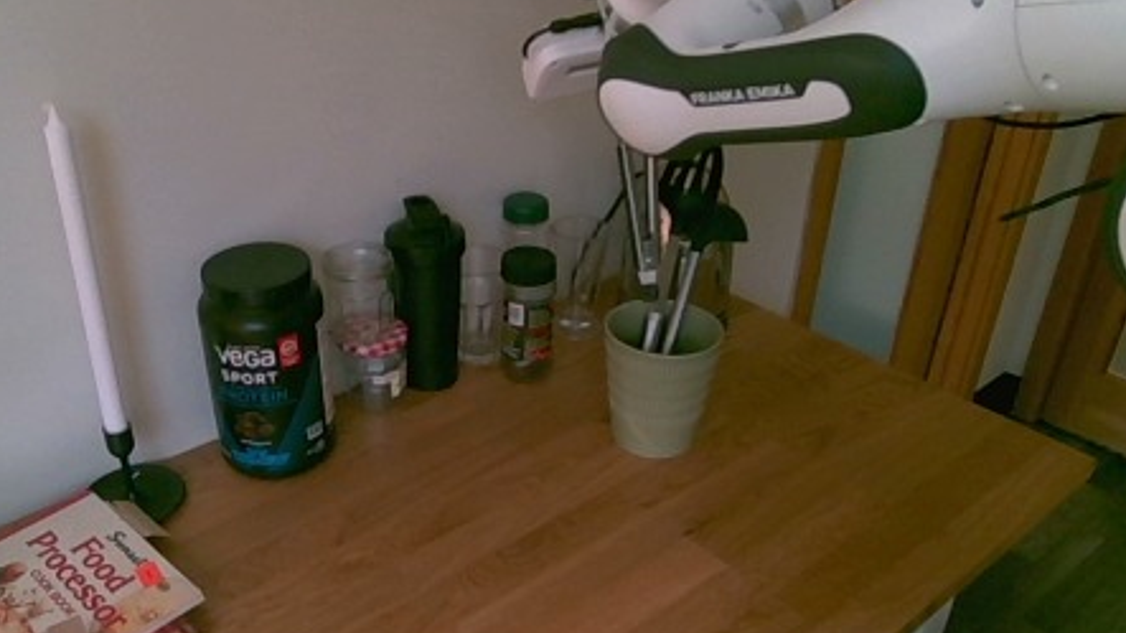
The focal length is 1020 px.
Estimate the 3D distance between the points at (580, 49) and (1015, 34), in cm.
39.8
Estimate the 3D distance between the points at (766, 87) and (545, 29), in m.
0.278
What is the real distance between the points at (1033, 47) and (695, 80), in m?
0.196
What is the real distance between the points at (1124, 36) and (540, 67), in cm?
47.2
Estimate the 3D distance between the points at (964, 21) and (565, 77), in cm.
40.6
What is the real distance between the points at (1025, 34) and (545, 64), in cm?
42.2
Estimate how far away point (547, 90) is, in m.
0.886
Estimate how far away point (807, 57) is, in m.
0.557
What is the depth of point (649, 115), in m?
0.678
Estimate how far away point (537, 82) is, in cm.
87.1
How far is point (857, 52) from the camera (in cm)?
53.3
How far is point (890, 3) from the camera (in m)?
0.527
